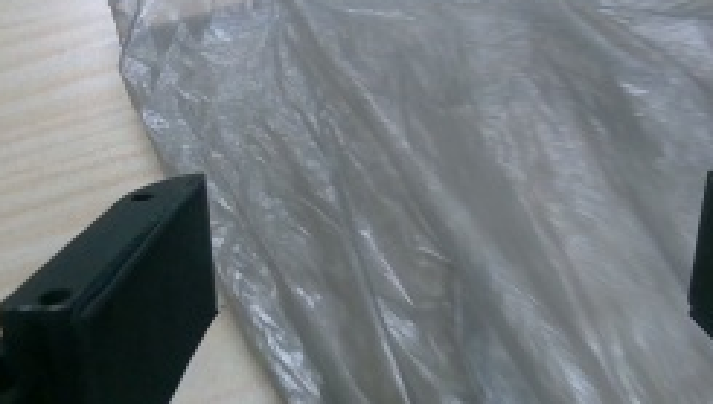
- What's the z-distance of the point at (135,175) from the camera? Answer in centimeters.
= 18.2
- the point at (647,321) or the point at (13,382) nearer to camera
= point at (13,382)
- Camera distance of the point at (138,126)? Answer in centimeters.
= 19.2
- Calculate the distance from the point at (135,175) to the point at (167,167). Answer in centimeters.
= 0.9
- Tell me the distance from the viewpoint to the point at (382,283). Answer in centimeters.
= 16.4
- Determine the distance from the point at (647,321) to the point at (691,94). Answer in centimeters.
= 9.2
